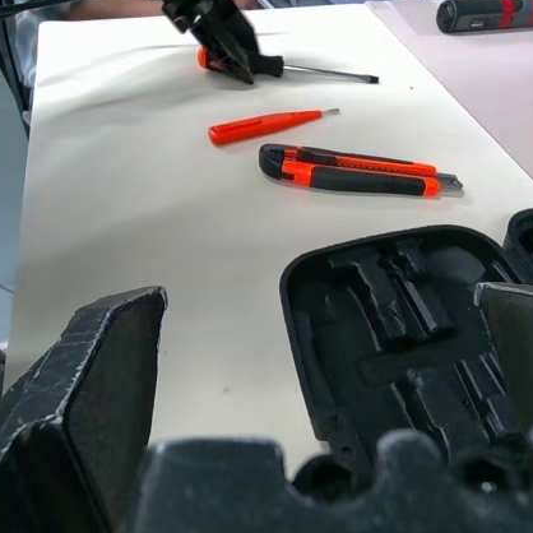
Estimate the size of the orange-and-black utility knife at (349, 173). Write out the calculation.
Physical size ≈ 14.6 cm
Endpoints: (259, 160), (461, 189)
Apparent size = √((461 − 259)² + (189 − 160)²) = 204 px
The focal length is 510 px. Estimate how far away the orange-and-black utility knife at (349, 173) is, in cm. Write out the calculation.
Distance = focal length × physical size / apparent size = 510 × 14.6 / 204 = 36.5 cm
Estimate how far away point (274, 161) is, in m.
0.359
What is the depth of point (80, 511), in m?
0.062
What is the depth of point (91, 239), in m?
0.323
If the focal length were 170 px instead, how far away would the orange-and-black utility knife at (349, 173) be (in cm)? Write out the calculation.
Distance = focal length × physical size / apparent size = 170 × 14.6 / 204 = 12.2 cm
